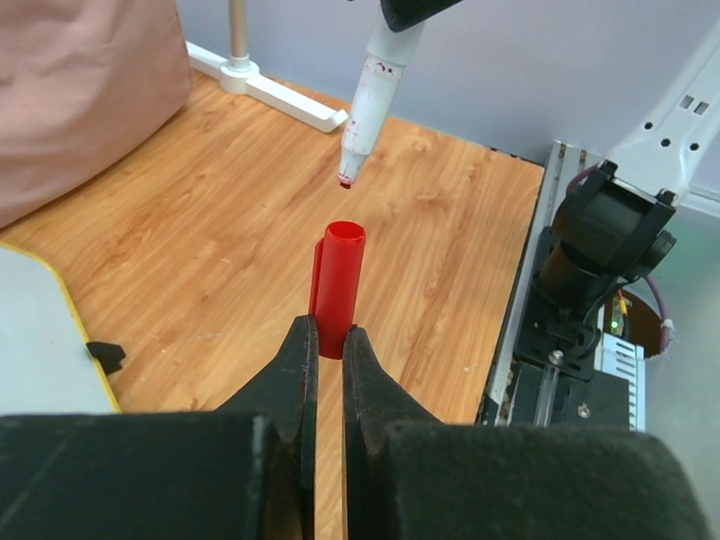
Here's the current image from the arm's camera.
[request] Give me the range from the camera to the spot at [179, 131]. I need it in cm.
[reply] 61.3 cm
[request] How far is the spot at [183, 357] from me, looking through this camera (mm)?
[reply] 399 mm
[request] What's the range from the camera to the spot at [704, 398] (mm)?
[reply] 452 mm
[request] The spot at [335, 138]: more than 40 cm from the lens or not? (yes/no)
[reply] yes
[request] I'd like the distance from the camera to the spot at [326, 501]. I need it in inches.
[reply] 13.4 in
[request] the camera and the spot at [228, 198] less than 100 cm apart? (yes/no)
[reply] yes
